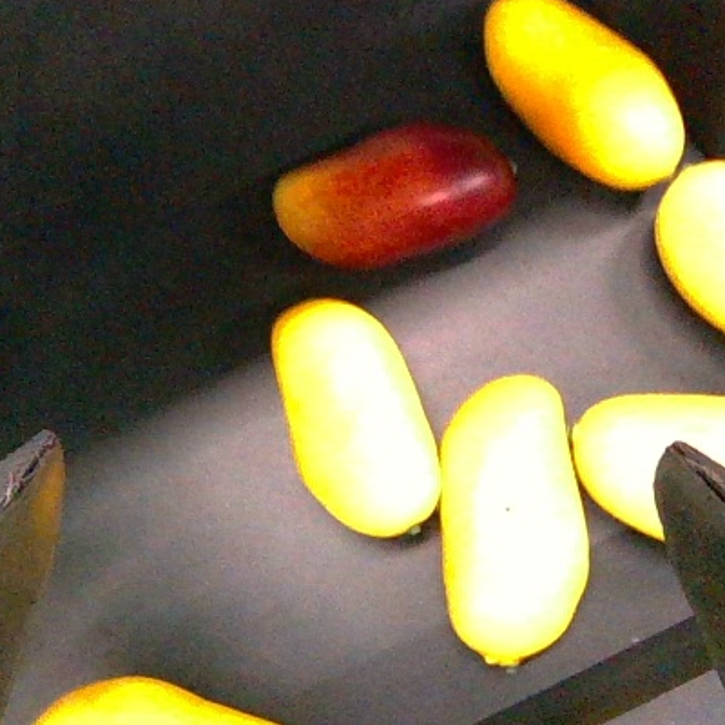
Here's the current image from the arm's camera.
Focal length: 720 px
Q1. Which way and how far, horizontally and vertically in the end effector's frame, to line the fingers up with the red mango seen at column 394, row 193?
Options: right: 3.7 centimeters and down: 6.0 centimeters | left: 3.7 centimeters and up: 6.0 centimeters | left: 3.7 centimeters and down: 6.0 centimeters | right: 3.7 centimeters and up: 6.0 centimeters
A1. right: 3.7 centimeters and down: 6.0 centimeters

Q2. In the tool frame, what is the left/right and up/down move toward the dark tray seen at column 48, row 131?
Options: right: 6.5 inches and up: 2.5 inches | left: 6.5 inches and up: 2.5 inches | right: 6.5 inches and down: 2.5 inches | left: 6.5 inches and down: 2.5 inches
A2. left: 6.5 inches and down: 2.5 inches

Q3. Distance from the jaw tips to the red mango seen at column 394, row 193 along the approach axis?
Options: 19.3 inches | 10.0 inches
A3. 10.0 inches

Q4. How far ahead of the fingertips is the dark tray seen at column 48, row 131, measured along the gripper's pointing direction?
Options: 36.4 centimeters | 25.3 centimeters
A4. 36.4 centimeters

